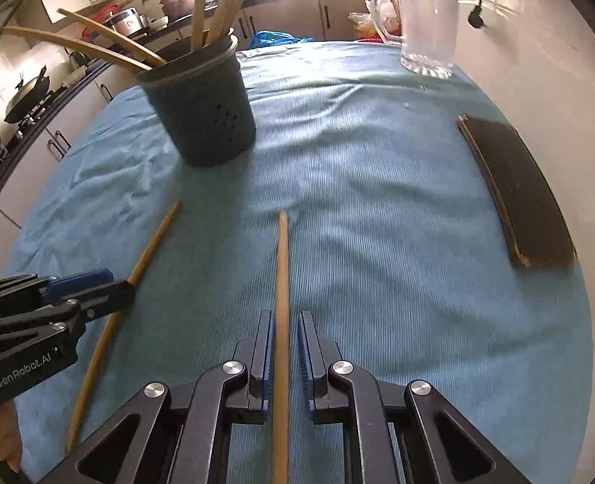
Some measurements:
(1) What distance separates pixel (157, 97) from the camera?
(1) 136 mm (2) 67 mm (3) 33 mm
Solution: (1) 136 mm
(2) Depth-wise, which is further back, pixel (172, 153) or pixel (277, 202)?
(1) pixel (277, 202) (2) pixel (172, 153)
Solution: (2) pixel (172, 153)
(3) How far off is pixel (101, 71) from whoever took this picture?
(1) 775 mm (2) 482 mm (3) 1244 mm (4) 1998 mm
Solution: (1) 775 mm
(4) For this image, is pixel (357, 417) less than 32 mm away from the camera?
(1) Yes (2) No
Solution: (2) No
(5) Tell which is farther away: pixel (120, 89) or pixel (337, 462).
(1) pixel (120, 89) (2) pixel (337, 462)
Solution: (1) pixel (120, 89)
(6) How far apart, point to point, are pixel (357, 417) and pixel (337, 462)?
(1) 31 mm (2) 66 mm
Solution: (2) 66 mm
